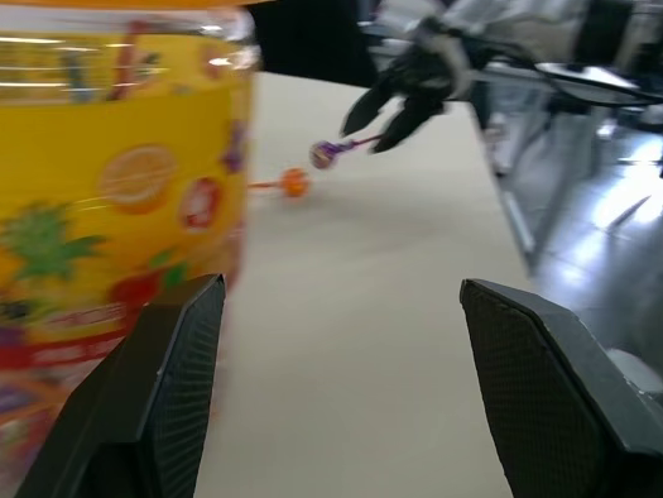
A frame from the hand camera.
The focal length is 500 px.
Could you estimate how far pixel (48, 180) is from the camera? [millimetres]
Around 109 millimetres.
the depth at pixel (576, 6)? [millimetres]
Around 402 millimetres.
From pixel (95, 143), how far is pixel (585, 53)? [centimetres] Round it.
Around 41 centimetres.
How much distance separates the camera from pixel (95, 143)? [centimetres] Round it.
Around 11 centimetres.
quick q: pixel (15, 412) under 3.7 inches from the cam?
No.
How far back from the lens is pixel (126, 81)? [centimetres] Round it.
Around 11 centimetres.
